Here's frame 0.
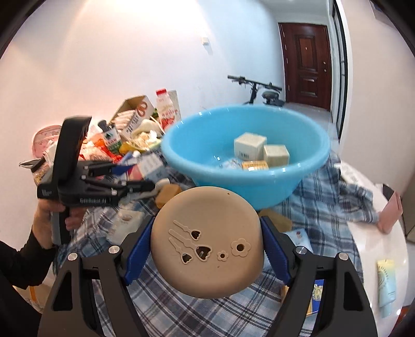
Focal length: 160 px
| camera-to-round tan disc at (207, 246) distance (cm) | 9.4 |
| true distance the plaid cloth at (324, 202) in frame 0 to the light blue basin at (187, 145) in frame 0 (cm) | 30.9 |
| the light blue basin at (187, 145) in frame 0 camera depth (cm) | 34.0 |
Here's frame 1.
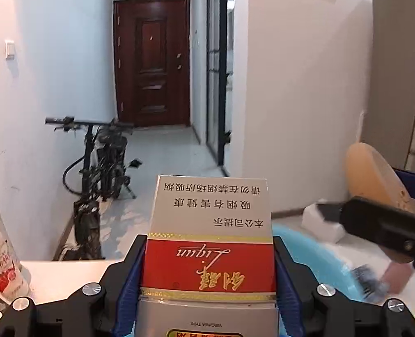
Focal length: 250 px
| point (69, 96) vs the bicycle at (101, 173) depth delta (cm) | 22.9 |
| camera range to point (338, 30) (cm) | 130.6 |
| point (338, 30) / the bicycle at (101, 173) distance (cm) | 181.4 |
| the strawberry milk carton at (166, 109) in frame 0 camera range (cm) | 53.7 |
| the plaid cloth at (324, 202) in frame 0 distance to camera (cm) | 24.1 |
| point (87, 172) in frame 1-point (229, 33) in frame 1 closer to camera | point (87, 172) in frame 1 |
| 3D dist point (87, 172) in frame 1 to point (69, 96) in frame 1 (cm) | 91.9 |
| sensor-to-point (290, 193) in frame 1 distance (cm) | 173.5 |
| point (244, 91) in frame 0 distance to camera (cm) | 178.0 |
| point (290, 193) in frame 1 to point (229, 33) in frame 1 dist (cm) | 156.3 |
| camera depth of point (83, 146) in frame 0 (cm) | 45.0 |
